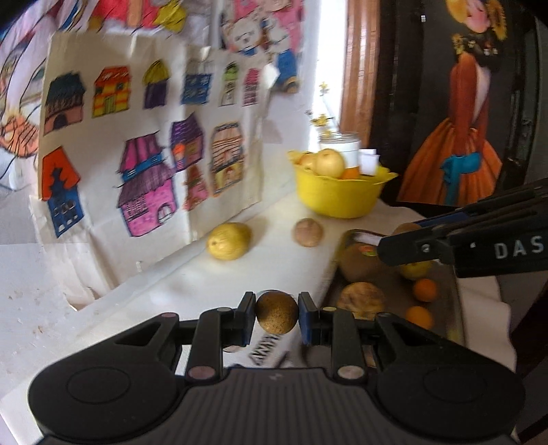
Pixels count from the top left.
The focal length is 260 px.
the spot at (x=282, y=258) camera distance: 37.8 cm
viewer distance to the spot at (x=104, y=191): 20.9 cm
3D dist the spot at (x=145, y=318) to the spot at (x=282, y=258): 21.1 cm
